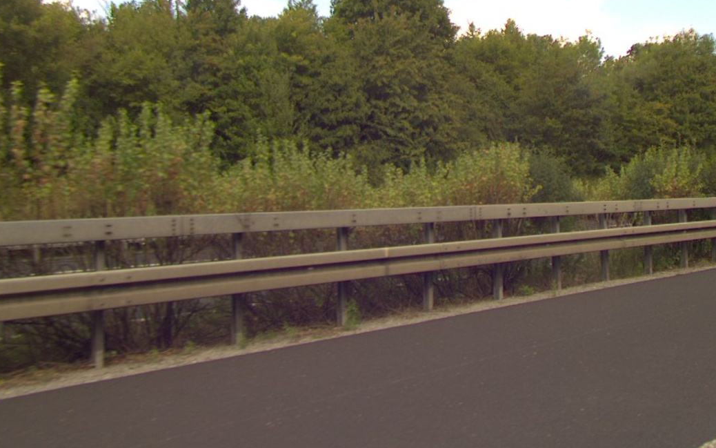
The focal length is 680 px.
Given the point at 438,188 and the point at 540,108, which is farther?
the point at 540,108

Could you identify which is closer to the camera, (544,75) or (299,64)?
(299,64)

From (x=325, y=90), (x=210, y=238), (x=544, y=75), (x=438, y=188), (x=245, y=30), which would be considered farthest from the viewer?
(x=544, y=75)

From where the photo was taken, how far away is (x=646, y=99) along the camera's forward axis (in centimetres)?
5466

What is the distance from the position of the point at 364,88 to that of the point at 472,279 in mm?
29216

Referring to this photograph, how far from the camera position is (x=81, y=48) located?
29.5 m

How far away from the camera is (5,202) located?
578cm

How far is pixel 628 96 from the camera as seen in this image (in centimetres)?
4987

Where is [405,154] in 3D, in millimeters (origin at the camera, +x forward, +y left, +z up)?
(36357, -2546, 3575)

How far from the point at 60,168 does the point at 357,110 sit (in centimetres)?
2933

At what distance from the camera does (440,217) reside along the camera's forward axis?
840 cm

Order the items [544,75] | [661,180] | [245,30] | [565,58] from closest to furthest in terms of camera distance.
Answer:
1. [661,180]
2. [245,30]
3. [544,75]
4. [565,58]

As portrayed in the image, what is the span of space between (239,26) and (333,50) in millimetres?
4987

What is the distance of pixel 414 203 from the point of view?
9.18m

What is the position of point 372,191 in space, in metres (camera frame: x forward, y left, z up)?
(9.32, -0.20, 0.43)

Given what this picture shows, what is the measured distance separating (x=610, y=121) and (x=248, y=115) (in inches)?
1125

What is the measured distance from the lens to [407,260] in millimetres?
7784

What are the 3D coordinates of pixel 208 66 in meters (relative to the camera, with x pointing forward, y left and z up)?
(32.43, 7.11, 7.21)

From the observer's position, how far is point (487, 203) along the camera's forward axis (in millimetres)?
8941

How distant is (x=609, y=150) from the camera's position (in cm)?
4918

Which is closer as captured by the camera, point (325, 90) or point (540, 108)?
point (325, 90)

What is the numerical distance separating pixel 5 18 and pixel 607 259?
22166 mm

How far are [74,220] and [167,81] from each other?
963 inches
